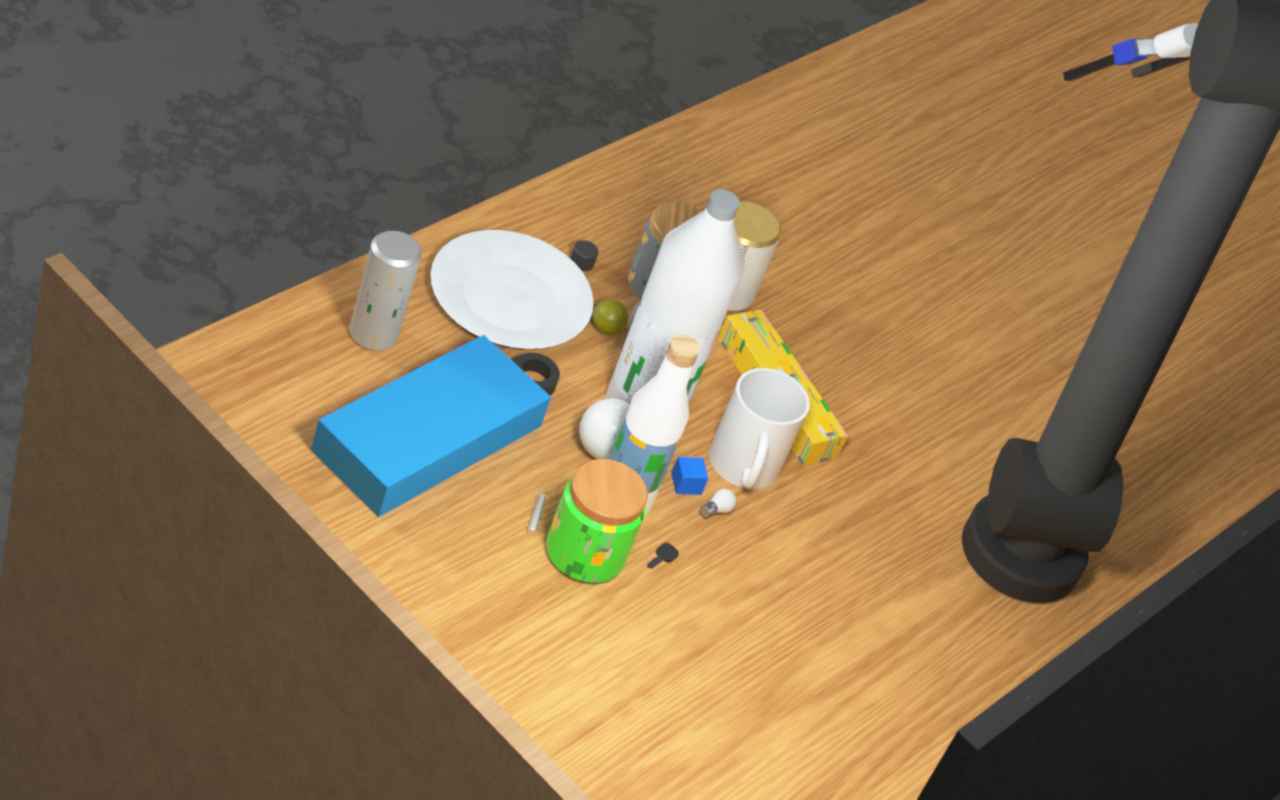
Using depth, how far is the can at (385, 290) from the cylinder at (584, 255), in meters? Approximately 0.31 m.
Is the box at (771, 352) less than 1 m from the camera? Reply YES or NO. NO.
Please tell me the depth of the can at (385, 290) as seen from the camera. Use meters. Estimated at 2.63 m.
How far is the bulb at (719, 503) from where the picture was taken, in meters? Its depth is about 2.65 m.
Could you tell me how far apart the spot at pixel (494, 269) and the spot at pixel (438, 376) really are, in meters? I get 0.24 m.
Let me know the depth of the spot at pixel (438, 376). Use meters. The spot at pixel (438, 376) sits about 2.63 m away.
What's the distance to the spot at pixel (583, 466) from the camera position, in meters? It's 2.52 m away.
